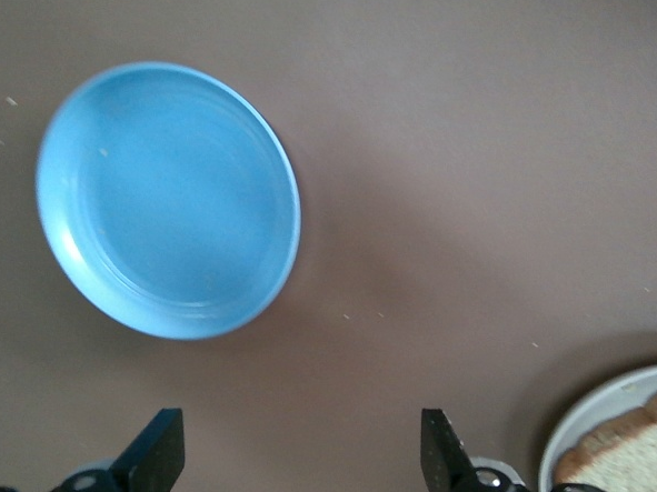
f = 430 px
Prompt: So is point (167, 208) further from the camera than 50 cm, would you say? (yes/no)
Response: no

Prompt: Estimate the camera's range to point (96, 333). In cm, please.
Response: 37.2 cm

Prompt: For the log: distance between point (260, 271) and point (96, 333) (cm)?
Response: 17.1 cm

Prompt: How far is point (91, 130) from where the picture was taken (cm)?
Response: 31.6 cm

Prompt: I'm wondering how far point (185, 157) is from point (167, 208). In cm, please.
Response: 4.2 cm

Prompt: Camera distance of point (260, 271) (cm)?
Response: 32.0 cm

Prompt: Tell me the distance from the camera to point (80, 220). In cm, please.
Response: 33.4 cm

Prompt: What's the depth of point (615, 489) in this frame (cm)?
Response: 34.0 cm

